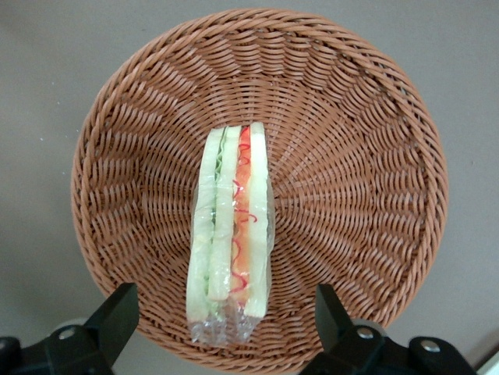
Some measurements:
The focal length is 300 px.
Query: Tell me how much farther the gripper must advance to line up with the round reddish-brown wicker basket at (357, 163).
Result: ~11.4 centimetres
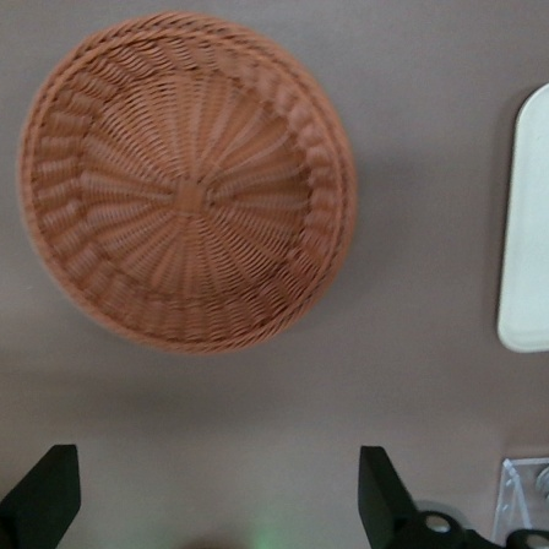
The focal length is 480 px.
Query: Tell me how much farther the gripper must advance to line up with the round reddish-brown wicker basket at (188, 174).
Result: ~30.3 centimetres
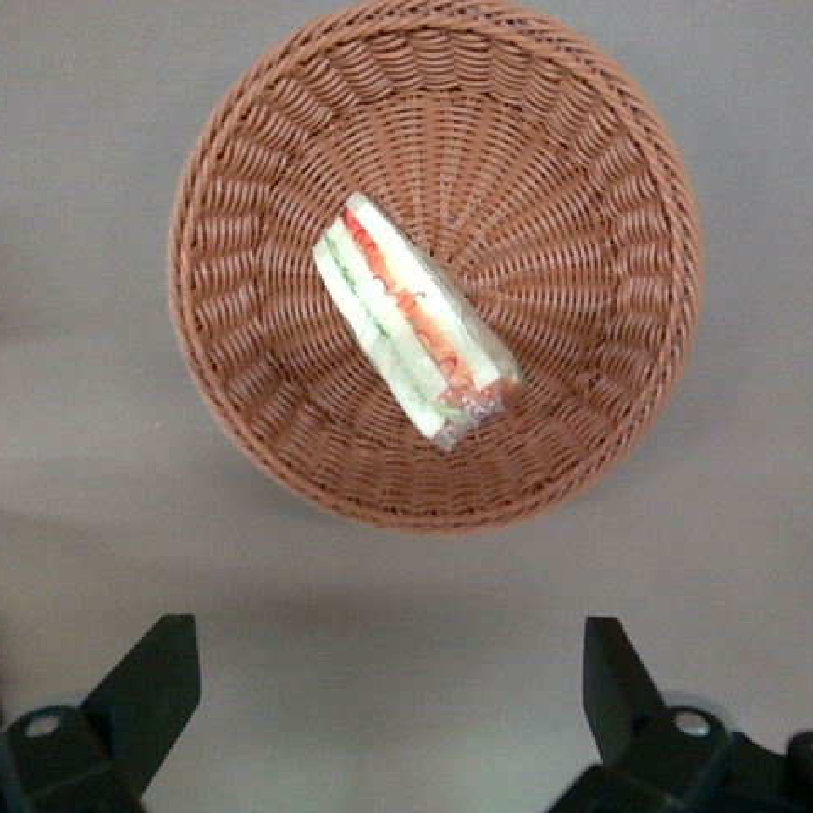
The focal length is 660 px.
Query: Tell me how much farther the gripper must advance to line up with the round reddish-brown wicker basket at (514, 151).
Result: ~24.3 centimetres
